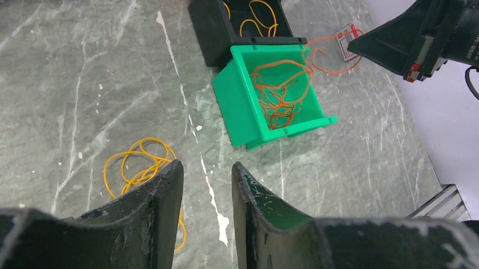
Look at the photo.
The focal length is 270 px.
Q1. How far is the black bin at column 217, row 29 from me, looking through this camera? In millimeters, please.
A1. 337

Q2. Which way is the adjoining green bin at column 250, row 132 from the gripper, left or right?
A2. right

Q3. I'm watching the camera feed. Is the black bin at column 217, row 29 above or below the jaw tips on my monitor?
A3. above

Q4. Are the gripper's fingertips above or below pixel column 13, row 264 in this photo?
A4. above

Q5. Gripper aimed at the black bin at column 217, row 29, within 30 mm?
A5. nope

